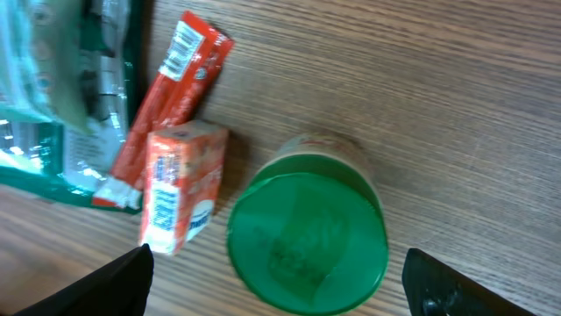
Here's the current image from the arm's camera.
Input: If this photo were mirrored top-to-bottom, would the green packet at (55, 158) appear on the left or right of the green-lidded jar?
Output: left
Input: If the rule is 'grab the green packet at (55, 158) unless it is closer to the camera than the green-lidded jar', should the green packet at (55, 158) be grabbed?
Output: yes
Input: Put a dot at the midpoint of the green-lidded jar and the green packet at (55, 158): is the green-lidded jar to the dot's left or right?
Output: right
